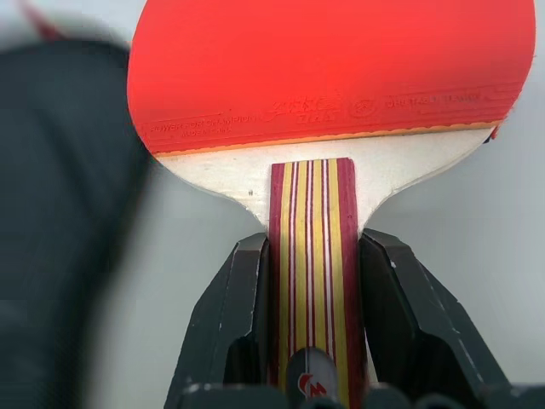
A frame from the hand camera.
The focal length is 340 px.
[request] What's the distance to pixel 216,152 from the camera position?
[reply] about 4.4 inches
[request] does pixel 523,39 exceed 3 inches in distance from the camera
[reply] yes
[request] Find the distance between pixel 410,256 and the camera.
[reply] about 2.9 inches
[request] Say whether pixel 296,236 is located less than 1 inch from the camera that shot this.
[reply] no
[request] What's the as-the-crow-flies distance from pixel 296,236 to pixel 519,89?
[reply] about 3.0 inches
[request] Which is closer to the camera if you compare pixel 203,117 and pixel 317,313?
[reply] pixel 317,313
